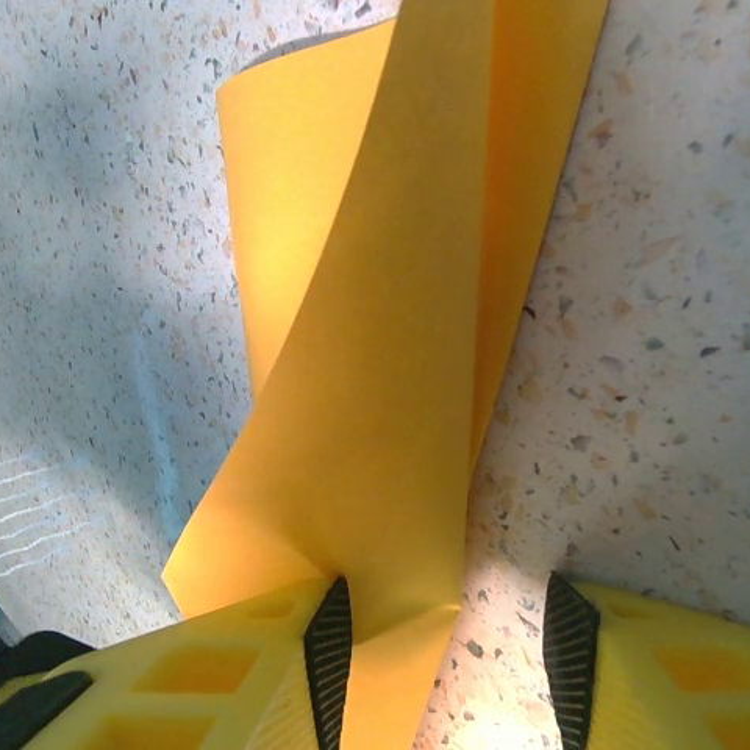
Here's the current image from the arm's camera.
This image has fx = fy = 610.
> Sideways and up-down adjustment to point the claw at the paper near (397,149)?
(1) left by 0.7 centimeters, up by 6.4 centimeters
(2) left by 0.7 centimeters, down by 6.4 centimeters
1
> how much further does the gripper need to advance to be level with the paper
1.4 centimeters
